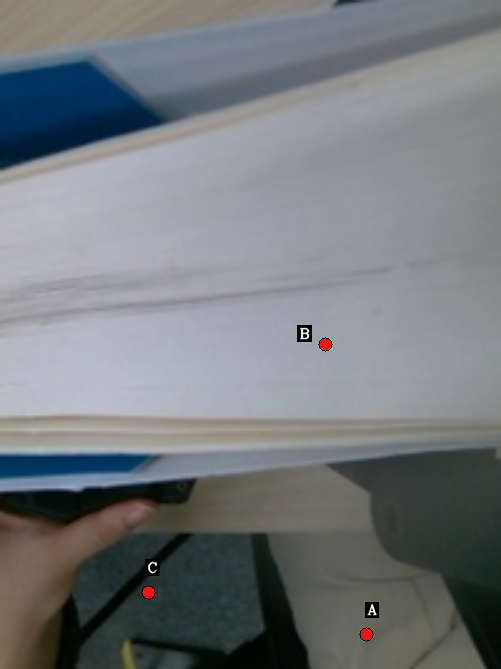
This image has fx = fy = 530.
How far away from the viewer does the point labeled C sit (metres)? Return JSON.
{"estimate_m": 1.448}
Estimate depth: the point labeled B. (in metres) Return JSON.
{"estimate_m": 0.067}
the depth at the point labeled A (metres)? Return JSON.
{"estimate_m": 0.377}
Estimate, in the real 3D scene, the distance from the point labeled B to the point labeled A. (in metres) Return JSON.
{"estimate_m": 0.381}
